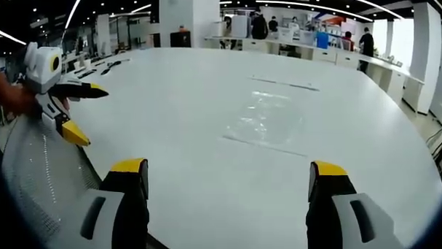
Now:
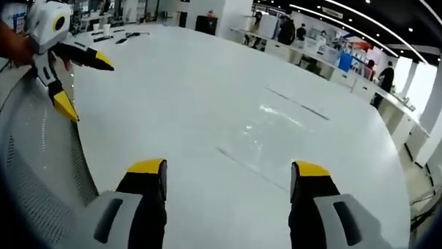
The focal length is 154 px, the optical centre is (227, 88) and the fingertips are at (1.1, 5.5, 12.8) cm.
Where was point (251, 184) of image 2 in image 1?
[265, 158]
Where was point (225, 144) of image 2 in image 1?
[229, 131]
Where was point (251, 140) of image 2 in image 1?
[252, 123]
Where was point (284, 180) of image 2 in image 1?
[296, 147]
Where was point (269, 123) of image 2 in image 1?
[264, 105]
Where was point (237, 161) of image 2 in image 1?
[245, 142]
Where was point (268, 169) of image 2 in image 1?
[277, 142]
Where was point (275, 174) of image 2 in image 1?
[286, 145]
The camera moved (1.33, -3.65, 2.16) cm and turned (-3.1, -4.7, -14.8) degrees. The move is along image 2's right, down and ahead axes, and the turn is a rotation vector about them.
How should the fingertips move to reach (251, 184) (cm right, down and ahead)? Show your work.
Same point in image 1: (265, 158)
Lens distortion: too large to triangulate
Estimated depth ≈ 21.3 cm
Right of the camera ≈ 3.8 cm
Down from the camera ≈ 15.6 cm
Offset = (right, down, depth) − fingertips = (3.8, 15.6, 21.3) − (1.1, 5.5, 12.8) = (2.7, 10.1, 8.5) cm
Between the fingers? no
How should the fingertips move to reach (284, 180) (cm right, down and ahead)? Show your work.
Same point in image 1: (296, 147)
Lens distortion: too large to triangulate
Estimated depth ≈ 22.5 cm
Right of the camera ≈ 10.1 cm
Down from the camera ≈ 16.4 cm
Offset = (right, down, depth) − fingertips = (10.1, 16.4, 22.5) − (1.1, 5.5, 12.8) = (9.0, 10.9, 9.7) cm
Between the fingers? no
